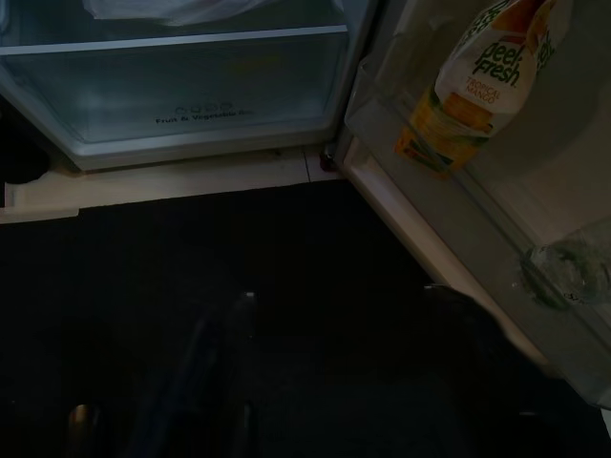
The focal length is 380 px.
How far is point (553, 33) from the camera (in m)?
0.261
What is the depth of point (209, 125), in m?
0.660
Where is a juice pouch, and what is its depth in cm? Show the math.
Position in the image: (474, 82)
Edges: (451, 54), (524, 102)
Size in pixels = √((524 − 451)² + (102 − 54)²) = 87 px
Real size ≈ 6.4 cm
Distance = focal length × real size ÷ size in pixels = 380 × 6.4 ÷ 87 = 28.0 cm
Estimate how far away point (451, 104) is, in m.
0.304
